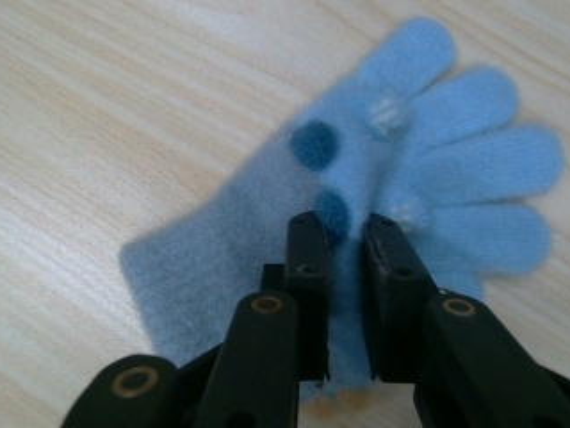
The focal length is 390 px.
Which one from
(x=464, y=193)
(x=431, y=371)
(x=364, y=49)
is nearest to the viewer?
(x=431, y=371)

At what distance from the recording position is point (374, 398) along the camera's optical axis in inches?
3.73

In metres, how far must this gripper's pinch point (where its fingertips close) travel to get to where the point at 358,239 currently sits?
0.023

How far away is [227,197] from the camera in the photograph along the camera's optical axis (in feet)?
0.355

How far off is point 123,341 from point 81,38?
0.093m

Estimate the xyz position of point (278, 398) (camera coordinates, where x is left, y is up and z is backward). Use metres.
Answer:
(0.001, -0.023, -0.049)

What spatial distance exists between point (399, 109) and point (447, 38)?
4.0cm

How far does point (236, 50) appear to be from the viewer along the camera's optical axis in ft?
0.386

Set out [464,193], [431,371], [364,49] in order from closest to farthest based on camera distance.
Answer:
[431,371] < [464,193] < [364,49]

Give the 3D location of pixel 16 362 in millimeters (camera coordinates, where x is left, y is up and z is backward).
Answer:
(78, -43, -115)

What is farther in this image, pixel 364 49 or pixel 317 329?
pixel 364 49

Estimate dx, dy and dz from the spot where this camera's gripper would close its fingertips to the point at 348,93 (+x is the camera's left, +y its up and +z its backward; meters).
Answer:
(-0.005, 0.042, -0.001)

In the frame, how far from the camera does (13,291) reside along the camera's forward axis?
0.384 ft

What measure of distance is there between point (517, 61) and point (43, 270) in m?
0.153

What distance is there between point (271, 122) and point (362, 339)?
2.59 inches

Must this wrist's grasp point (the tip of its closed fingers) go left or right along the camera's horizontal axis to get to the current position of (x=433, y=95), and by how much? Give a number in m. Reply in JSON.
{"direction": "right", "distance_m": 0.023}

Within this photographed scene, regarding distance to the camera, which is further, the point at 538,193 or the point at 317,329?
the point at 538,193

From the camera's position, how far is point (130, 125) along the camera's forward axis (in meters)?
0.118

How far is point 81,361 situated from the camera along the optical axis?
0.114 m

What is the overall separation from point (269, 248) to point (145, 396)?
4.6 centimetres

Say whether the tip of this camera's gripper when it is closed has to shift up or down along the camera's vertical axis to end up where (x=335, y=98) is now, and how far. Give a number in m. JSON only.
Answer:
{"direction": "up", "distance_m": 0.040}

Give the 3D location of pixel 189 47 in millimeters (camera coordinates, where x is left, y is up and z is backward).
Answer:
(29, 51, -119)

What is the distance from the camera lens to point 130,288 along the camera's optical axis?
11.5cm

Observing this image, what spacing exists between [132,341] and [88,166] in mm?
53

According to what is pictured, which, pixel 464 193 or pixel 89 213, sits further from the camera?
pixel 89 213

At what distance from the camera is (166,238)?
11.5cm

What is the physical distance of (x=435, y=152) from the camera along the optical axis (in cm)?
9.2
